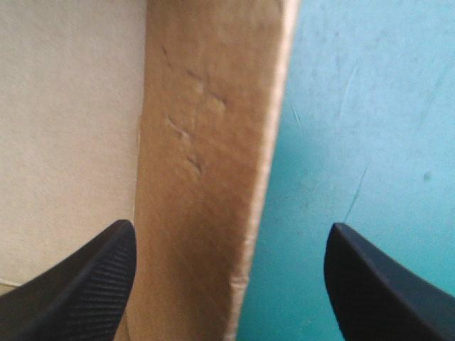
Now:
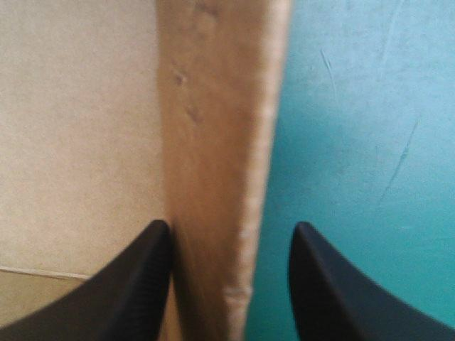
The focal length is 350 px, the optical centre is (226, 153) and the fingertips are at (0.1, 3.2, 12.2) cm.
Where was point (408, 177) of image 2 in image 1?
[359, 213]
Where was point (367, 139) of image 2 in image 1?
[328, 181]
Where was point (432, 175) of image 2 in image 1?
[379, 213]
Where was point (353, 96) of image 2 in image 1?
[317, 145]
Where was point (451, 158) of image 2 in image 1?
[393, 199]
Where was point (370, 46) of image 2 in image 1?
[330, 106]
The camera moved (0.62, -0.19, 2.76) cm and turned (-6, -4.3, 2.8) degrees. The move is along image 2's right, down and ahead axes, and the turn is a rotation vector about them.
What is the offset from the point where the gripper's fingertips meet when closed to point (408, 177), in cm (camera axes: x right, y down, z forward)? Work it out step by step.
In image 1: (359, 213)
Lens distortion: small, but the parallax is too slight for a reliable depth
Depth ≈ 15.5 cm
Right of the camera = (x - centre x) * depth / focal length = (408 - 226) * 15.5 / 350 = 8.1 cm
Down from the camera = (y - centre y) * depth / focal length = (177 - 153) * 15.5 / 350 = 1.1 cm
From the fingertips = (right, down, depth) - fingertips = (8.1, 1.1, 15.5) - (0.1, 3.2, 12.2) = (8.0, -2.1, 3.3) cm
Would the fingertips close on that exact spot? no
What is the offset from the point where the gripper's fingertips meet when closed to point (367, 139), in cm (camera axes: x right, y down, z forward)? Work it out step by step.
In image 1: (328, 181)
Lens distortion: small
With the camera's turn undone = (328, 181) rotated by (6, 4.3, -2.8) degrees = (357, 139)
Shift in x = 357 - 367 = -10 px
Pixels from centre = 357 - 226 = 131 px
Depth = (focal length * move right - pixels from centre * move ahead) / shift = (350 * 0.62 - 131 * 2.76) / (-10) = (217 - 361.56) / (-10) = -144.56 / (-10) = 14.5 cm
Right of the camera = (x - centre x) * depth / focal length = (367 - 226) * 14.5 / 350 = 5.8 cm
Down from the camera = (y - centre y) * depth / focal length = (139 - 153) * 14.5 / 350 = -0.6 cm
From the fingertips = (right, down, depth) - fingertips = (5.8, -0.6, 14.5) - (0.1, 3.2, 12.2) = (5.7, -3.8, 2.3) cm
Would the fingertips close on that exact spot? no
